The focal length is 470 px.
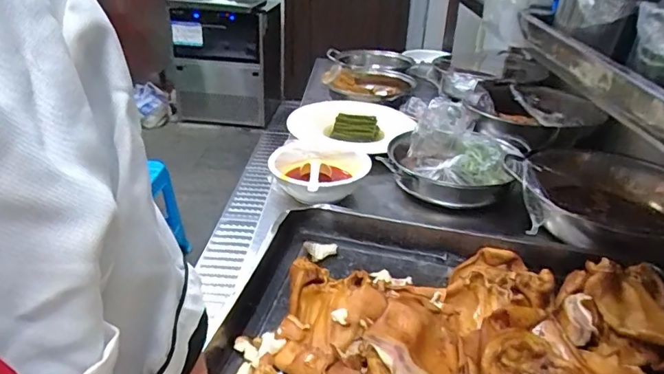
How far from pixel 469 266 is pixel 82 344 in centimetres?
66.8

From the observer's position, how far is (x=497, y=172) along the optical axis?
0.922 m

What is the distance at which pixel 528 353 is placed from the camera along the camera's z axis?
497 mm

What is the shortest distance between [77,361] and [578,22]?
687 millimetres

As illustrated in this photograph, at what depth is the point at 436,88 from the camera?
1.589 m

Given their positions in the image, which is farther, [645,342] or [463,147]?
[463,147]

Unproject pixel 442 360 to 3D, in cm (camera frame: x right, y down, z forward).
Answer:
(12.1, 19.0, 52.1)

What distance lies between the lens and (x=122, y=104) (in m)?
0.218

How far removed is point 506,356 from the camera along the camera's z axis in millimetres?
493

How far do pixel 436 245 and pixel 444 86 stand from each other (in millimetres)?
869

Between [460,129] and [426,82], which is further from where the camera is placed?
[426,82]

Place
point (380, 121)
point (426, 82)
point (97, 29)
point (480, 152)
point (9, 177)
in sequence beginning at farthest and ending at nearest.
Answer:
point (426, 82) > point (380, 121) > point (480, 152) > point (97, 29) > point (9, 177)

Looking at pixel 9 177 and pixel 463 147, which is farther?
pixel 463 147

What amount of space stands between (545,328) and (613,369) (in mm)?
77

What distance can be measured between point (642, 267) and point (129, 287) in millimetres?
692

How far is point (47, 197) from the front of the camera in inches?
6.45

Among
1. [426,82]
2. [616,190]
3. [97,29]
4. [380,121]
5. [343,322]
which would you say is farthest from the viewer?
[426,82]

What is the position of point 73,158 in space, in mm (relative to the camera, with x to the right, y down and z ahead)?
(-95, -10, 175)

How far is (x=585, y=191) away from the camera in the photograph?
910mm

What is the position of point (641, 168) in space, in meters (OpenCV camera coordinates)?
(0.569, -0.033, 0.873)

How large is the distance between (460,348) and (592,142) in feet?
2.231

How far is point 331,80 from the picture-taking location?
61.14 inches

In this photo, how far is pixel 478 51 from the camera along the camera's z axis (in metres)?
1.675
